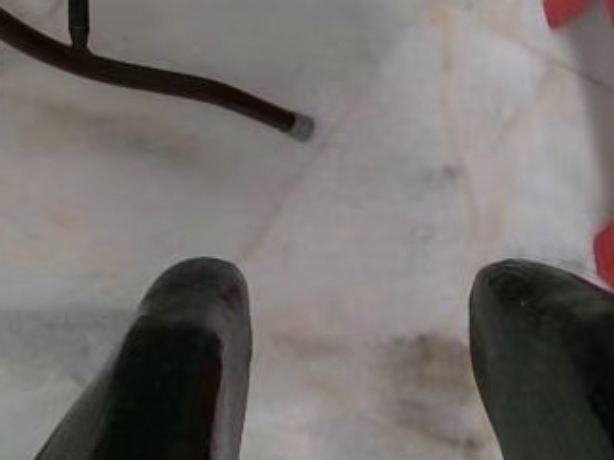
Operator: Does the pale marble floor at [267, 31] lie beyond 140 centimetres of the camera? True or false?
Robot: false
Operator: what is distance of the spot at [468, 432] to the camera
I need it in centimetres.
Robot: 71.0
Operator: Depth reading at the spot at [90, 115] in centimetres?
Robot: 78.7
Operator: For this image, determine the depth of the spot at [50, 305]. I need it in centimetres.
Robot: 71.7
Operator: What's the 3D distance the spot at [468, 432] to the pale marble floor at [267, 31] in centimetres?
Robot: 45.8
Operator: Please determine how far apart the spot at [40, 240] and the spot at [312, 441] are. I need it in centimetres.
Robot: 32.2
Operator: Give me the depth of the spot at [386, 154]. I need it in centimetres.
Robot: 79.7
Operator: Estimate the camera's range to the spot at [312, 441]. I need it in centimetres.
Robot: 69.8
